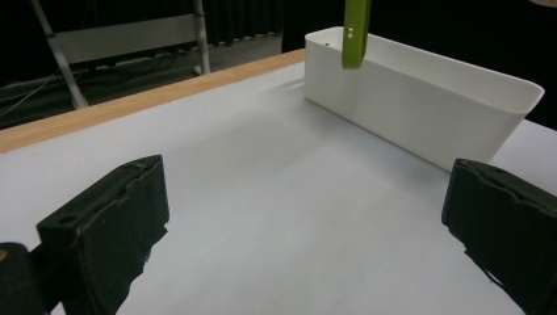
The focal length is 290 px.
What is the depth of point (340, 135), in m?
0.38
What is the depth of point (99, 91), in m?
1.71
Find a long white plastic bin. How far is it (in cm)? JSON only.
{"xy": [422, 106], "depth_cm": 31.7}
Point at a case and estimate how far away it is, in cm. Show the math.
Location: (355, 32)
Opposite edges: (343, 33), (366, 35)
Size in the image = √((366 − 343)² + (35 − 33)²) = 23 px
True size ≈ 1.7 cm
Distance = focal length × true size ÷ size in the image = 290 × 1.7 ÷ 23 = 21.4 cm
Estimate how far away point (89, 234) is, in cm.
5.5
